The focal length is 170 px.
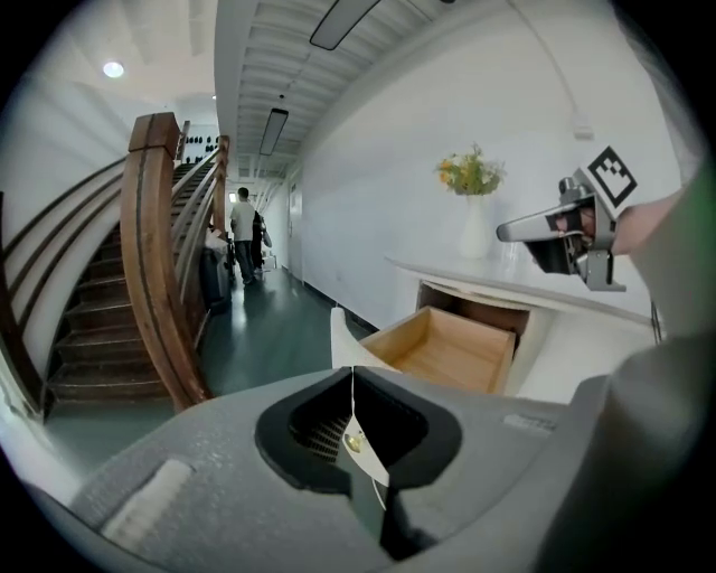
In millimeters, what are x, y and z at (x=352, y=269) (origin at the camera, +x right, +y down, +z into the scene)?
(-35, -137, 1560)

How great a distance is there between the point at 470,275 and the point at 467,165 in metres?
0.398

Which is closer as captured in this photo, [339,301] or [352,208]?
[352,208]

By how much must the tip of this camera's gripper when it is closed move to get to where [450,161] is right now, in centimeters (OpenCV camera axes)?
(27.8, -42.8, 30.2)

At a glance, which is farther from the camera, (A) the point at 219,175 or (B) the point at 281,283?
(B) the point at 281,283

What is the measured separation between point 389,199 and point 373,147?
513 mm

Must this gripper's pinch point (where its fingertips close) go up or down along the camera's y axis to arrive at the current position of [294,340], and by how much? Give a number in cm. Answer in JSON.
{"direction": "down", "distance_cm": 40.1}

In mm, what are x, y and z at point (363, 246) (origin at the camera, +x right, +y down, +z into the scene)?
(53, -314, 1402)

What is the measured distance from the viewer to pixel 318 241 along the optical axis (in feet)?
6.960

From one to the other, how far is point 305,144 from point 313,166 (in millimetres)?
663

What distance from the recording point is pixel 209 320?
132.9 cm

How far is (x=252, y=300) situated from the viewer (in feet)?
6.511

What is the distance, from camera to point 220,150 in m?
1.510

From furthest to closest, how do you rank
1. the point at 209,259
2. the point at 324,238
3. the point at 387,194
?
the point at 324,238 → the point at 209,259 → the point at 387,194

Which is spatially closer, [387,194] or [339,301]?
[387,194]

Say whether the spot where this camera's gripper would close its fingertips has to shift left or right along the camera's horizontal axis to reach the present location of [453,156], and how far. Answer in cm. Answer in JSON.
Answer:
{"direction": "right", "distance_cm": 28.2}

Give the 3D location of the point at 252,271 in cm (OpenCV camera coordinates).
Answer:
(-180.9, -21.7, 265.6)

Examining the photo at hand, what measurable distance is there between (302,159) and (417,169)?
2.388m

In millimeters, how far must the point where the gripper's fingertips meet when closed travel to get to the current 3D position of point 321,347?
1215

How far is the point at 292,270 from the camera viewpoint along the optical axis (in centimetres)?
327.1

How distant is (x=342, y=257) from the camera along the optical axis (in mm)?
1678

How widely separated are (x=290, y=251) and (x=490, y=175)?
341.4 cm

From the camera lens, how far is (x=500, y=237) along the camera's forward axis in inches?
7.19

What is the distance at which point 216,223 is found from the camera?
5.836ft

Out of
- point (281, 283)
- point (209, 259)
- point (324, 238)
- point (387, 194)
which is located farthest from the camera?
point (281, 283)

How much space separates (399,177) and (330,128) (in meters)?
1.441

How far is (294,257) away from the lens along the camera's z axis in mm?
3056
